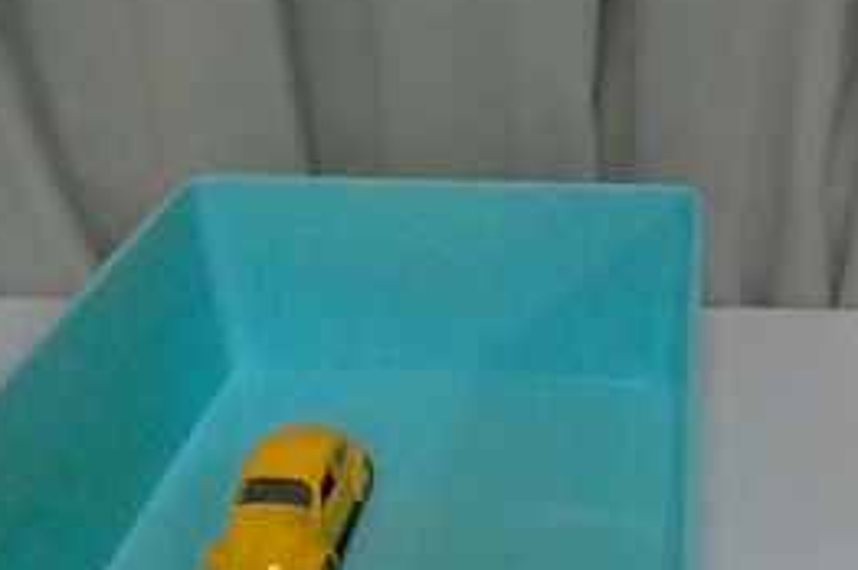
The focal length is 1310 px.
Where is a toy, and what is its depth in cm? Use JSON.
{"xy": [306, 476], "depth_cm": 48.7}
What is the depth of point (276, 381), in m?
0.627
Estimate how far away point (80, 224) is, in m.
0.654
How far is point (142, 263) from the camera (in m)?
0.542
